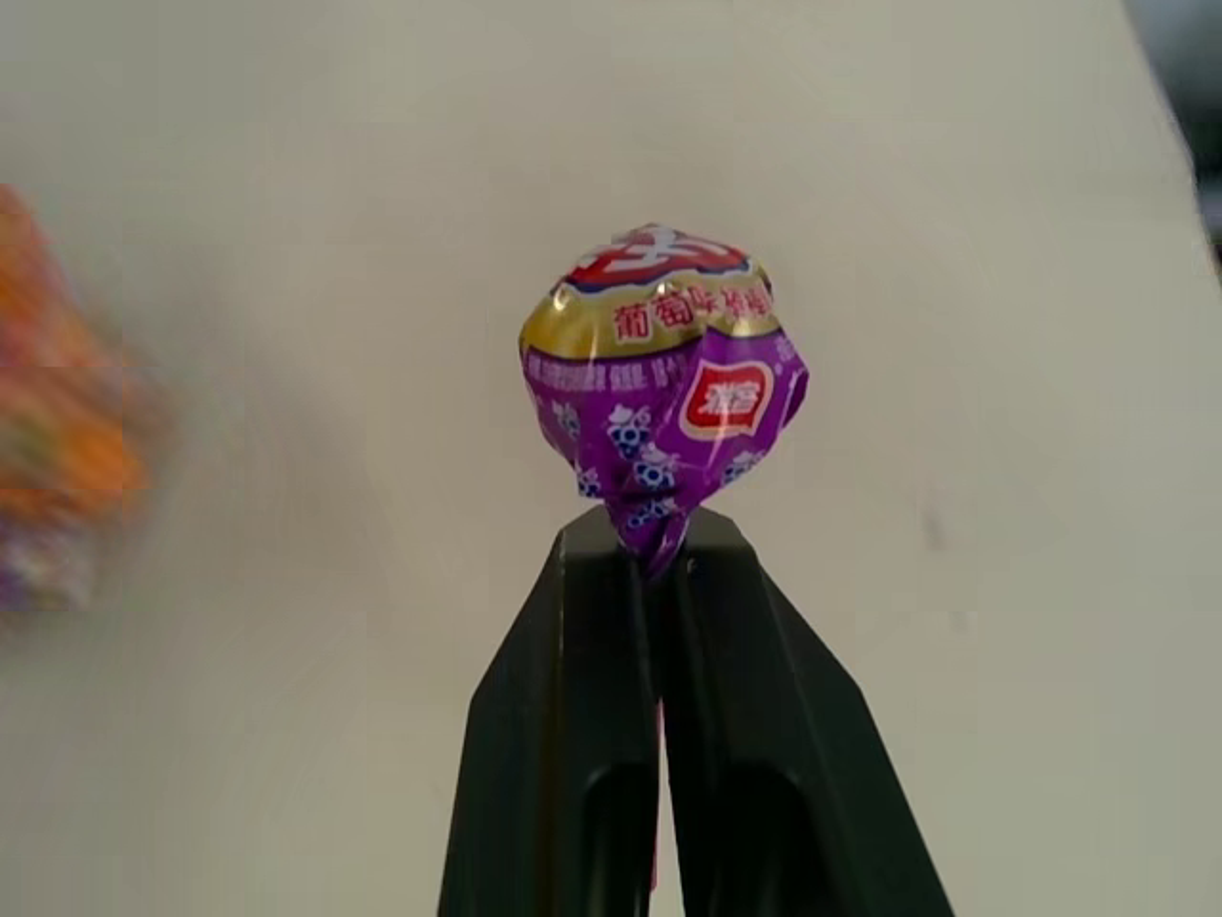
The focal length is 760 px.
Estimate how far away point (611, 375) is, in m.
0.078
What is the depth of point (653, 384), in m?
0.077
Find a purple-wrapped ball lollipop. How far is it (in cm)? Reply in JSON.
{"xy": [663, 388], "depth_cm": 7.7}
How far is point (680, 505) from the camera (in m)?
0.079
